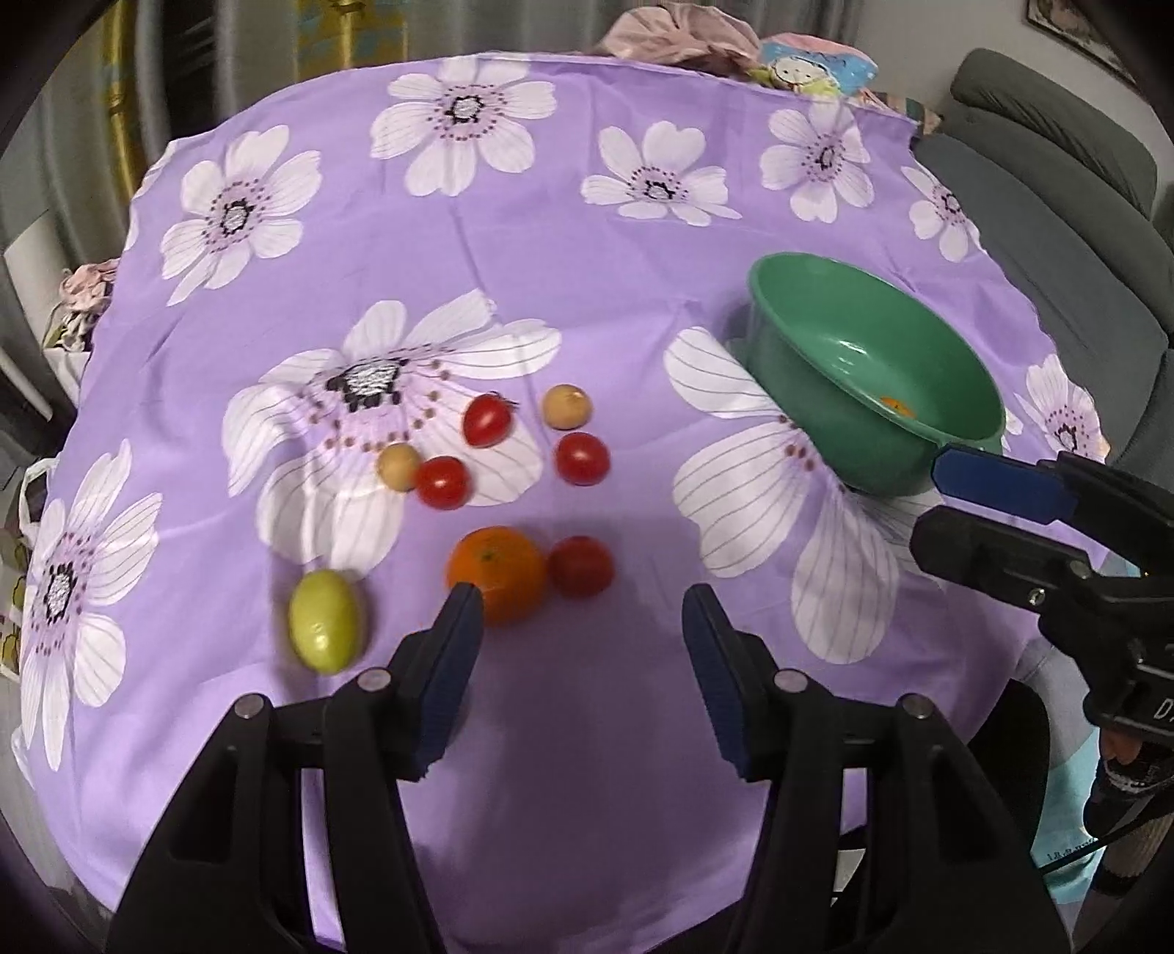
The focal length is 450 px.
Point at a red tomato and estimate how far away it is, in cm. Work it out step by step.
Location: (582, 565)
Endpoints: (582, 536), (582, 599)
Apparent size = 599 − 536 = 63 px
Real size ≈ 2.8 cm
Distance from the camera = focal length × real size / apparent size = 450 × 2.8 / 63 = 20.0 cm
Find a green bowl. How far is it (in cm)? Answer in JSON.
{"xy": [872, 366], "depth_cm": 32.4}
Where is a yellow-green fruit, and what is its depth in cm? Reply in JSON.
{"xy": [326, 621], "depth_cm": 15.4}
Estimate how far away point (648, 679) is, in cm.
17.9
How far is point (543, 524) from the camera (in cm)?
22.5
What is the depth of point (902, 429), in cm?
18.4
